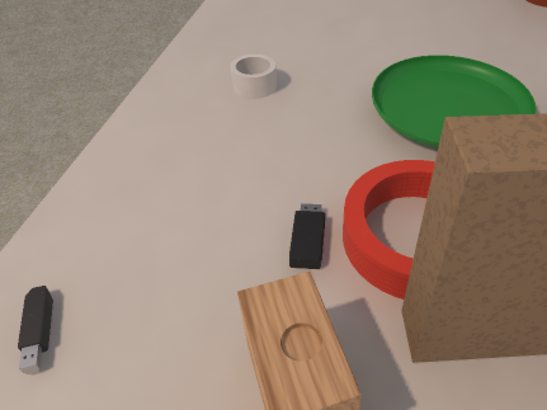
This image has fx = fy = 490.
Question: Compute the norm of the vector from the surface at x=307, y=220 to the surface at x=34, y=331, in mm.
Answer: 164 mm

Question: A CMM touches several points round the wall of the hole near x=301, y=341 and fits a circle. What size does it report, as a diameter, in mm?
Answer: 18 mm

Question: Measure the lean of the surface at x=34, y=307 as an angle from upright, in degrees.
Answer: 90°

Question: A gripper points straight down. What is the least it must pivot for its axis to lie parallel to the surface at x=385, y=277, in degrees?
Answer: 0°

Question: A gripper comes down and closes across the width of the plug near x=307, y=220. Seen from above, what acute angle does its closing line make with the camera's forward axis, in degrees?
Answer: 82°

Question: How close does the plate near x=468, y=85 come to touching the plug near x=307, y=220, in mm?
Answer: 97 mm

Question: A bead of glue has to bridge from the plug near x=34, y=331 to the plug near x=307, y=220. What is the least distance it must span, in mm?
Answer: 136 mm

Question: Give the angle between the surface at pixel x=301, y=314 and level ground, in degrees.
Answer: 0°

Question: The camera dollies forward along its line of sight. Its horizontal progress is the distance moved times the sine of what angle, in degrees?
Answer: 45°

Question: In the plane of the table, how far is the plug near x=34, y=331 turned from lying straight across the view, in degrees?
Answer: 77°

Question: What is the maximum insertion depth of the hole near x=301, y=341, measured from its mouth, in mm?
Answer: 3 mm

